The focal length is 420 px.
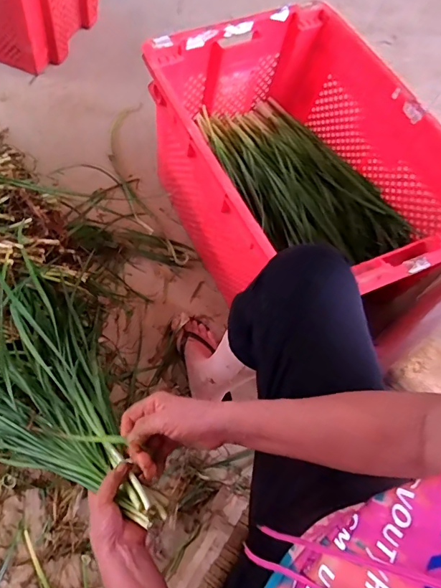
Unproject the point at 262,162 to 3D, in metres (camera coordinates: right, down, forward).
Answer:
(0.079, -0.286, 0.973)

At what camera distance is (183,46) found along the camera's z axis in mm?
829

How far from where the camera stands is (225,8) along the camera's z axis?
1.417 m

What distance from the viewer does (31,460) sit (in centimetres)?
53.9

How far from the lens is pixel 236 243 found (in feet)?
2.502

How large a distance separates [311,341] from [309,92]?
0.769 meters

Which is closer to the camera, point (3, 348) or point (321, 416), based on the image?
point (321, 416)

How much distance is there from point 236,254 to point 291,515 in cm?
44.9

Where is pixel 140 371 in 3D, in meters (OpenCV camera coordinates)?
(-0.176, 0.165, 0.865)

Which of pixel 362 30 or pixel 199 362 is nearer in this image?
pixel 199 362

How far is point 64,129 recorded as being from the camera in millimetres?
1111

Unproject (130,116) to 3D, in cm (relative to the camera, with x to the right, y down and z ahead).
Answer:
(-24.5, -45.4, 109.1)

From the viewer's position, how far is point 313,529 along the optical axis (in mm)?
412

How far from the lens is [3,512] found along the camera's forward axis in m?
0.696

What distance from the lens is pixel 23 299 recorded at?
750 millimetres

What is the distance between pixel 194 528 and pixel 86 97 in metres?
1.115

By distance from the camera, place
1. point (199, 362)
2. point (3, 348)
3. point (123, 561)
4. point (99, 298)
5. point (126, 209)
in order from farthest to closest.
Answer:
1. point (126, 209)
2. point (99, 298)
3. point (199, 362)
4. point (3, 348)
5. point (123, 561)

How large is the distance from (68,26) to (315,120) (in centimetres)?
69.4

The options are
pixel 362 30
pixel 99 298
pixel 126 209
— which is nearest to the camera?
pixel 99 298

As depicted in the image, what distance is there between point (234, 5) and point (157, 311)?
3.624ft

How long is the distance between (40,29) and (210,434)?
3.604 feet

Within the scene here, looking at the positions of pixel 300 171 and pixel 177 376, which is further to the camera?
pixel 300 171

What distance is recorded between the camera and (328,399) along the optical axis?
0.453 metres
